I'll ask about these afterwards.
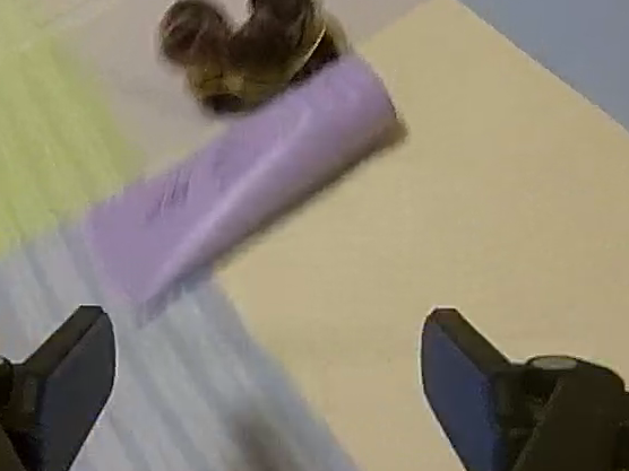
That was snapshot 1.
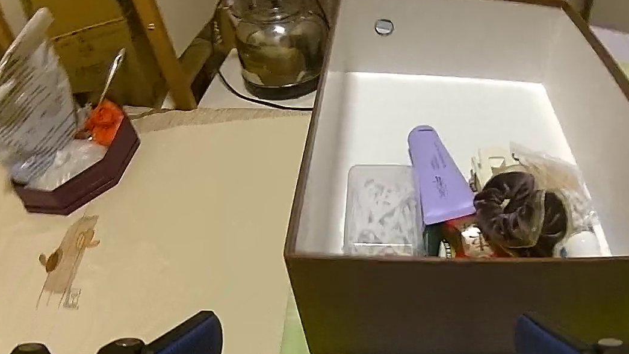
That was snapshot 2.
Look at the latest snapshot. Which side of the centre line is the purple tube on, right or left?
right
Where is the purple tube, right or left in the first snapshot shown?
left
